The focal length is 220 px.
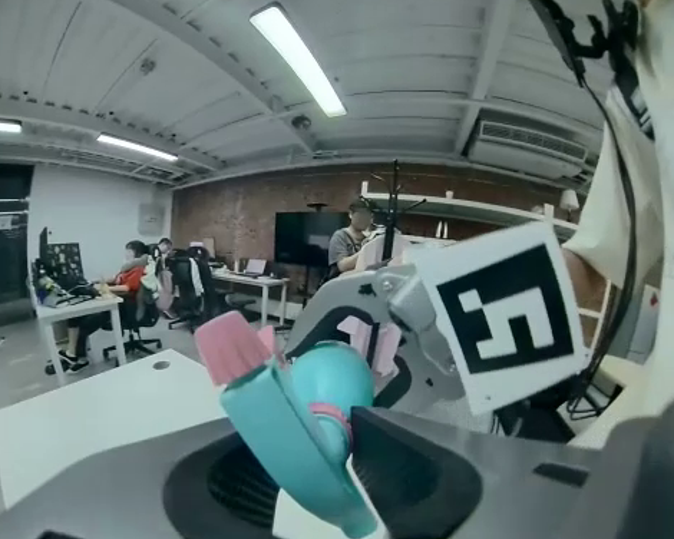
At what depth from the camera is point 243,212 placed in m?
3.56

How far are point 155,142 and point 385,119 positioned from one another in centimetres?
316.9

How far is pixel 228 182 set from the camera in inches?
144.13

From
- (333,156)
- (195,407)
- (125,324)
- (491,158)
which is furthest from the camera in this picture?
(333,156)

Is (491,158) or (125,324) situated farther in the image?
(491,158)

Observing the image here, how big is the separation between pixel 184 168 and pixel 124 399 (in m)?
4.52

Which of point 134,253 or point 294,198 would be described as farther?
point 294,198

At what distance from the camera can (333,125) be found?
2642 millimetres

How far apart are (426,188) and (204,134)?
3.22 metres

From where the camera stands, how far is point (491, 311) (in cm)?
8.0

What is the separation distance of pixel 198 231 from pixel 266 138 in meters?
2.24

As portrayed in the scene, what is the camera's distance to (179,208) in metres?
4.03

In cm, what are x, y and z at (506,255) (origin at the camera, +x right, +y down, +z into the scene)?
(6.6, -0.7, 7.5)

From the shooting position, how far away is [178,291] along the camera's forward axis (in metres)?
2.35

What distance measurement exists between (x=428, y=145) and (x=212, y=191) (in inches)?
147.29

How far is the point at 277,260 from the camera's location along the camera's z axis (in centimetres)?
308.9

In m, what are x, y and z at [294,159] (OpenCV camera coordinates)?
(-0.626, -1.720, 3.229)

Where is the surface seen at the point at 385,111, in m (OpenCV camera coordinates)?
(0.564, -1.815, 2.254)

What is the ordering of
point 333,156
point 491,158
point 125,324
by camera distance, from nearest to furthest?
point 125,324 < point 491,158 < point 333,156

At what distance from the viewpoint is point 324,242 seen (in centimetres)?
286.4

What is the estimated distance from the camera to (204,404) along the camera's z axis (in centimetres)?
41.3

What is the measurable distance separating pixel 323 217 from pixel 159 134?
2.79 metres

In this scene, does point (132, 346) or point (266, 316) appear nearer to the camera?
point (132, 346)
